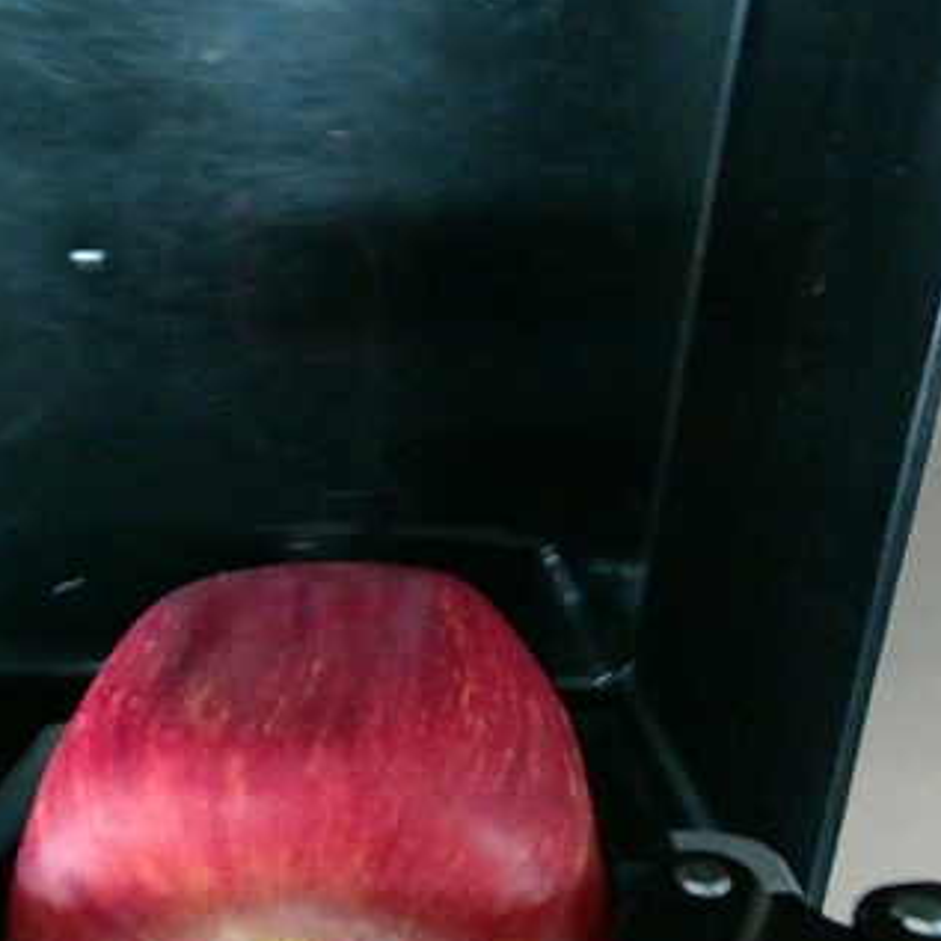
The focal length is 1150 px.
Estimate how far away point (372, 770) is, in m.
0.114
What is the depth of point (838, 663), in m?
0.227
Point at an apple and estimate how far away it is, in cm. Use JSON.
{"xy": [316, 823], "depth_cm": 11.1}
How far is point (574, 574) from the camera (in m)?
0.314
